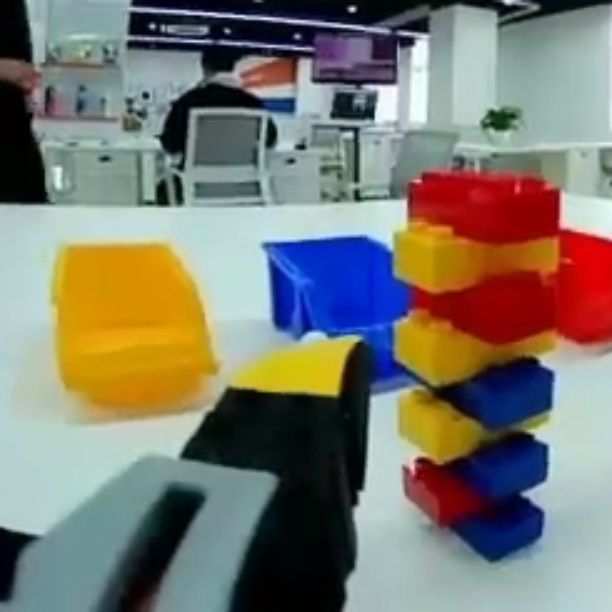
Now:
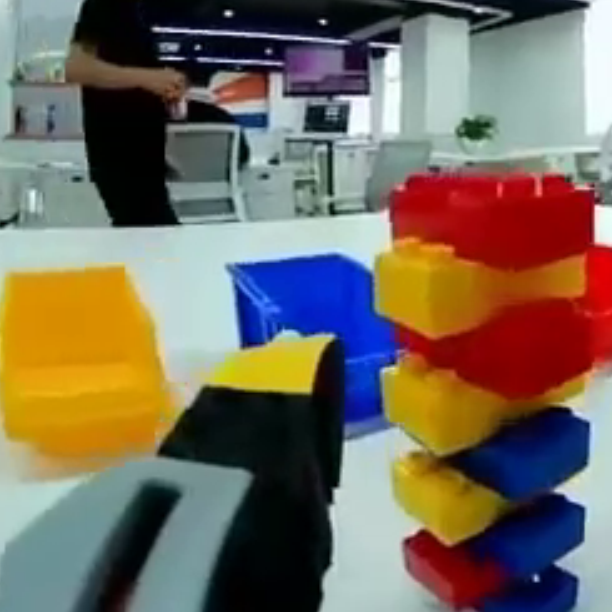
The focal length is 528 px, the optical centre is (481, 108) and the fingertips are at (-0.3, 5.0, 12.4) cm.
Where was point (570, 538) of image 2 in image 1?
[536, 471]
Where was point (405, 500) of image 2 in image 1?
[408, 430]
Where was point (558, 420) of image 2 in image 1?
[528, 368]
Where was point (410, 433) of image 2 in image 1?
[414, 372]
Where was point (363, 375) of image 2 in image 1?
[379, 339]
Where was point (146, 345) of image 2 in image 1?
[191, 309]
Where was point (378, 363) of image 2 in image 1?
[395, 329]
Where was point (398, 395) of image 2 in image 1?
[408, 337]
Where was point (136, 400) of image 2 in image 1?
[181, 354]
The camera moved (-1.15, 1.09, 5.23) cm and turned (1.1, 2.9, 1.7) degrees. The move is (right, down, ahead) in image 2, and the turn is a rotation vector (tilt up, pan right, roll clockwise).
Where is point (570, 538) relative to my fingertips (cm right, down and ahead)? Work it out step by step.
Match in image 1: (536, 471)
Lens distortion: too large to triangulate
Estimated depth ≈ 13.7 cm
Right of the camera ≈ 3.1 cm
Down from the camera ≈ 15.0 cm
Offset = (right, down, depth) − fingertips = (3.1, 15.0, 13.7) − (-0.3, 5.0, 12.4) = (3.4, 10.0, 1.3) cm
Between the fingers? no
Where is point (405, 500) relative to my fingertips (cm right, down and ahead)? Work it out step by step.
Match in image 1: (408, 430)
Lens distortion: too large to triangulate
Estimated depth ≈ 14.2 cm
Right of the camera ≈ -2.6 cm
Down from the camera ≈ 13.3 cm
Offset = (right, down, depth) − fingertips = (-2.6, 13.3, 14.2) − (-0.3, 5.0, 12.4) = (-2.3, 8.3, 1.8) cm
Between the fingers? no
